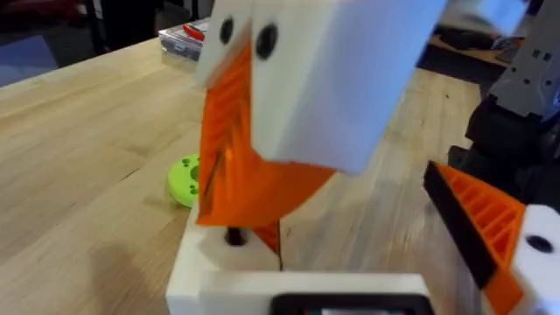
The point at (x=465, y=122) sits 649 millimetres from the camera.
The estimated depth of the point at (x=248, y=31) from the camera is 127 millimetres.
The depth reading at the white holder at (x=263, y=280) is 100 millimetres.
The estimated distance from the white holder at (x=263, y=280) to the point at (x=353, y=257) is 271 millimetres.
